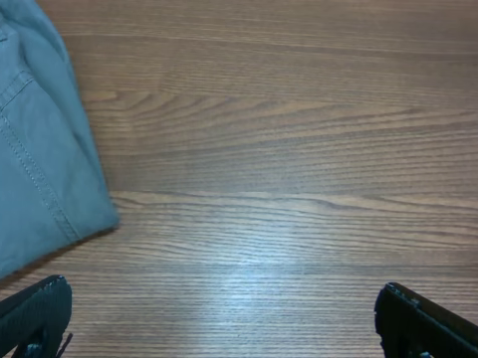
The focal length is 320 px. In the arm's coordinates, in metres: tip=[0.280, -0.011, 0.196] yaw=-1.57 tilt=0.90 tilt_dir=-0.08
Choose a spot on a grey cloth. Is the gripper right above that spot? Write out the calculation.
Grey cloth: pixel (18, 158)
Going straight down, the gripper lands at: (199, 318)
Gap right in the image ≈ -0.150 m
Gap up in the image ≈ 0.112 m
Image right, in the arm's axes = (cos(yaw), sin(yaw)) = (cos(-1.57), sin(-1.57)) = (0.001, -1.000)
Image up, in the arm's axes = (-sin(yaw), cos(yaw)) = (1.000, 0.001)
Move = gap right × image right + gap up × image up = -0.150 × (0.001, -1.000) + 0.112 × (1.000, 0.001) = (0.112, 0.150) m
Target = tip + move = (0.280, -0.011) + (0.112, 0.150) = (0.392, 0.139) m
Length of the move = √(0.112² + 0.150²) = 0.187 m
Lined up (within 0.02 m)? 0.187 ≥ 0.02, so no
